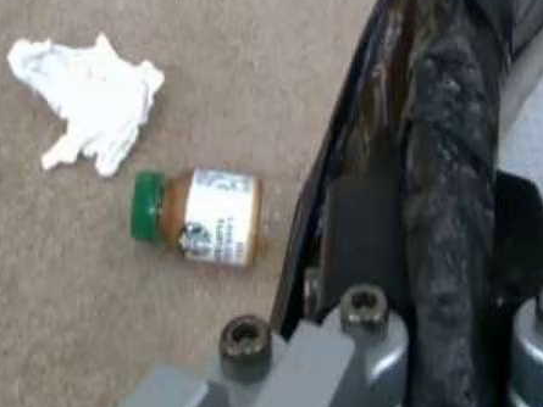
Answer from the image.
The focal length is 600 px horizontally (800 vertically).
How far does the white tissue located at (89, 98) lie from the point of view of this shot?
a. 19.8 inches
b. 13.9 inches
a

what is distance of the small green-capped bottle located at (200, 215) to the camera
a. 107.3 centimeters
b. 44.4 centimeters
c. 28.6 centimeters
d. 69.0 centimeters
b

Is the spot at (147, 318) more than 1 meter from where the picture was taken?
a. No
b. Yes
a

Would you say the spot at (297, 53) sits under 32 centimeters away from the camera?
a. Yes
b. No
b

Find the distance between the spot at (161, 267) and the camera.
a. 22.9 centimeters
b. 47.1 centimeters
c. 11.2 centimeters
b

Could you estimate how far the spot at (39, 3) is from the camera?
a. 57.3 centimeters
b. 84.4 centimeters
a

